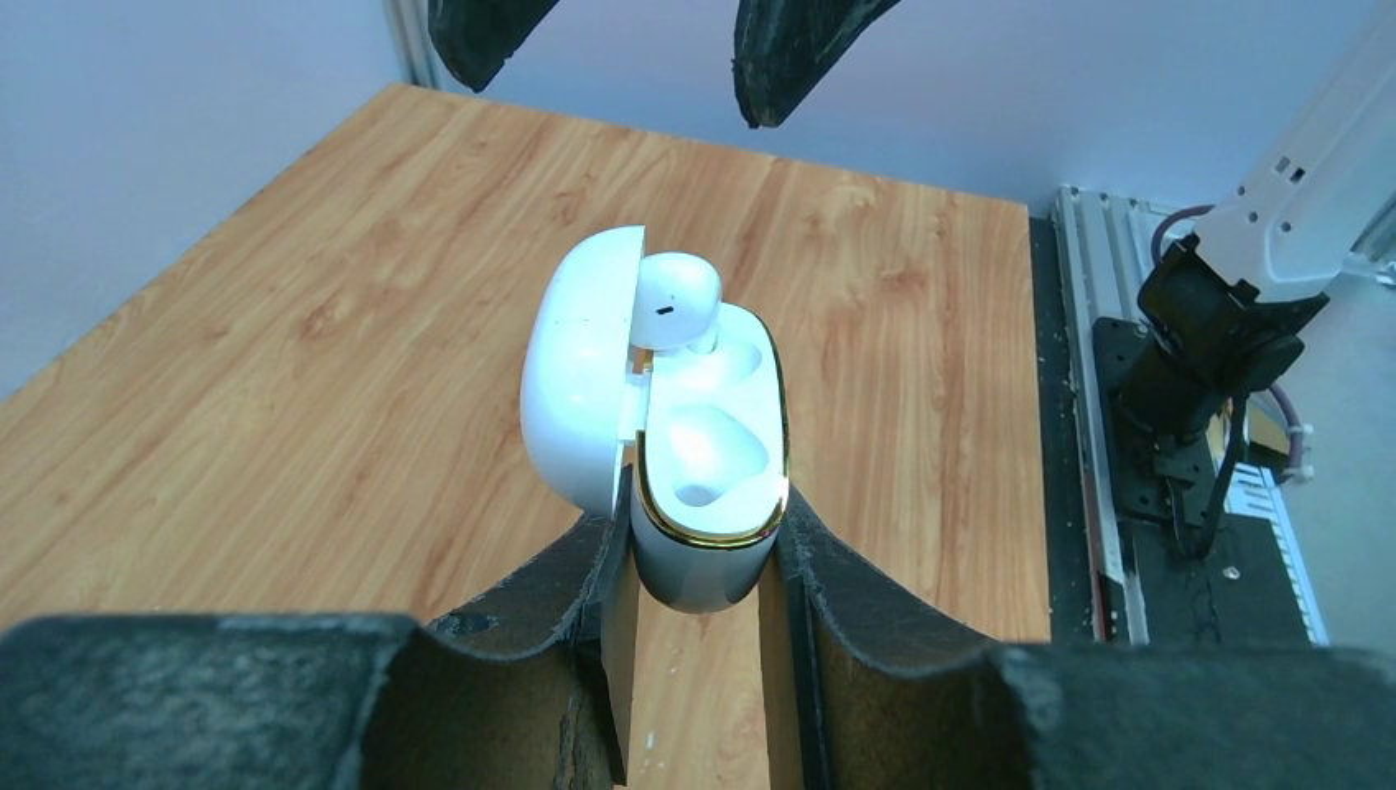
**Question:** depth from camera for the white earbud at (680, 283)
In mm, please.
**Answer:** It's about 109 mm away.

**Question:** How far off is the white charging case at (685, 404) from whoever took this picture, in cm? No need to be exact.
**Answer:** It's roughly 11 cm from the lens.

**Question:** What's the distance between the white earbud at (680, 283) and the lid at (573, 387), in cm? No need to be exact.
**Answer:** About 3 cm apart.

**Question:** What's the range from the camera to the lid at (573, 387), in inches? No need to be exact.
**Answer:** It's about 4 in away.

